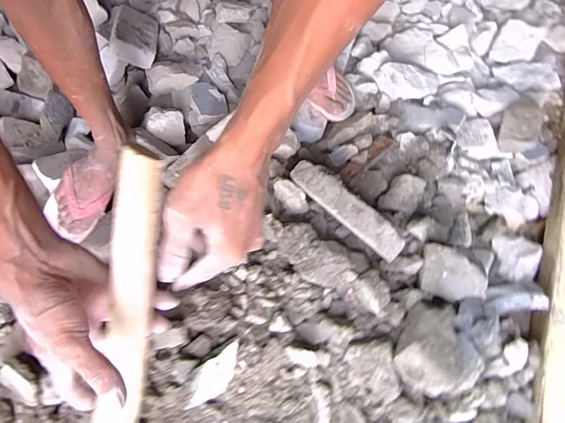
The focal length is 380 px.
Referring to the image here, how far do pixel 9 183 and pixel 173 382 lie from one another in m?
0.407

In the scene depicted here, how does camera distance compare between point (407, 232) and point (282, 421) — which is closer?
point (282, 421)

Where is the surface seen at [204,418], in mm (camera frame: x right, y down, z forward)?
(-117, 302, 585)

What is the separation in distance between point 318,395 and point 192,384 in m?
0.198

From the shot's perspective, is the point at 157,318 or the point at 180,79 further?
the point at 180,79

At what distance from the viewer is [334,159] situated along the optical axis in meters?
0.775

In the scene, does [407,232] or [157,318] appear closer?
[157,318]

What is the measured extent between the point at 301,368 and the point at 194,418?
17.4cm

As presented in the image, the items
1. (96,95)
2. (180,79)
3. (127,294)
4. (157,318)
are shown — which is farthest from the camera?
(180,79)

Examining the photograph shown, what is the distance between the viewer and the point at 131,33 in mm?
832

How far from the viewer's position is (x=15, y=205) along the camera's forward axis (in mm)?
270

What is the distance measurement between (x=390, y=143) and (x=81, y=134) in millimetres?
671

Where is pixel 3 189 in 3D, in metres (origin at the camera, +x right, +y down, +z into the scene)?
(-0.203, -0.016, 0.263)

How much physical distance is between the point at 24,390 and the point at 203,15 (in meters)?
0.891

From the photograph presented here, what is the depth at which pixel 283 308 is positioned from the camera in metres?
0.651

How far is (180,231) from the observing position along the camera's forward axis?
0.976ft

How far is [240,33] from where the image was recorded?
0.918 metres

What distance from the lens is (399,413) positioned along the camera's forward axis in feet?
2.022

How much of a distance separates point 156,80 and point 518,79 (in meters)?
0.831

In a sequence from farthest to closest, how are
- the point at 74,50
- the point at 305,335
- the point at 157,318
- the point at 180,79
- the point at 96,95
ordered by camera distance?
the point at 180,79
the point at 305,335
the point at 96,95
the point at 74,50
the point at 157,318

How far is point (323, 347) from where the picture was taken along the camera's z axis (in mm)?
647

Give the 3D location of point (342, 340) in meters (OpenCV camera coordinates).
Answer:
(0.091, 0.199, 0.630)

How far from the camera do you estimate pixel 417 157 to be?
82.5cm
